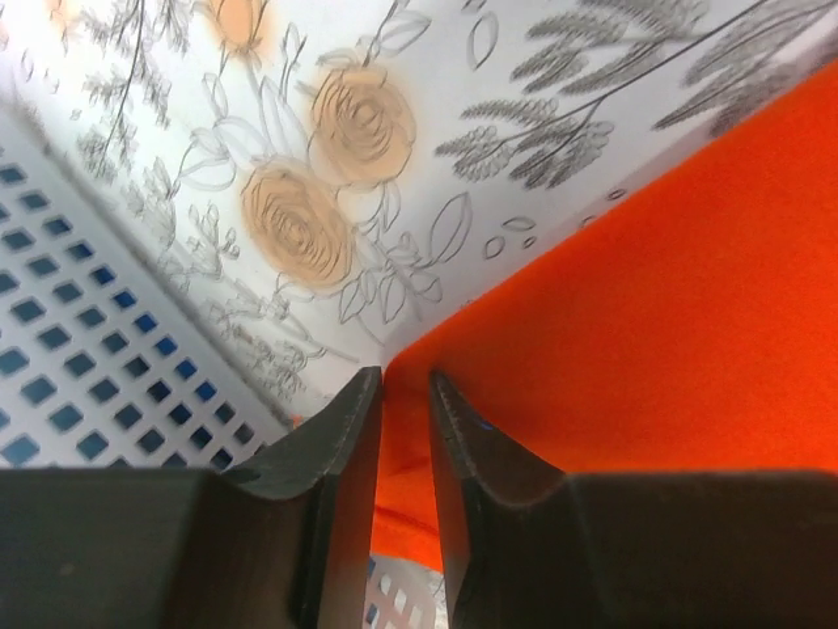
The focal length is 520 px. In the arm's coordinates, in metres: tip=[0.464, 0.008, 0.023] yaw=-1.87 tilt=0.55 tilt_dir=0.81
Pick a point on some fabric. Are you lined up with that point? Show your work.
Fabric: pixel (668, 341)
Where the gripper would land: (406, 378)
Gap right in the picture: about 0.061 m
Gap up in the picture: about 0.032 m
Picture right, in the arm's axes = (cos(yaw), sin(yaw)) = (cos(-1.87), sin(-1.87)) = (-0.295, -0.956)
Picture up, in the arm's axes = (-sin(yaw), cos(yaw)) = (0.956, -0.295)
Move = gap right * picture right + gap up * picture up = 0.061 * (-0.295, -0.956) + 0.032 * (0.956, -0.295) = (0.013, -0.068) m
Target = tip + move = (0.464, 0.008) + (0.013, -0.068) = (0.477, -0.060) m
Length of the move = sqrt(0.013^2 + (-0.068)^2) = 0.069 m
Lined up (within 0.02 m)? 0.069 >= 0.02, so no
